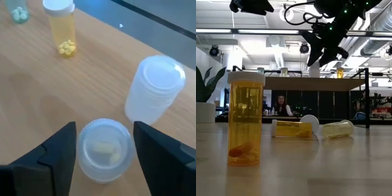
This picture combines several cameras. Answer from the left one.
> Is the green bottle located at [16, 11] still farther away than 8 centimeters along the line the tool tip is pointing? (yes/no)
yes
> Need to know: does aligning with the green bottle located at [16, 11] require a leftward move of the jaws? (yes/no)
yes
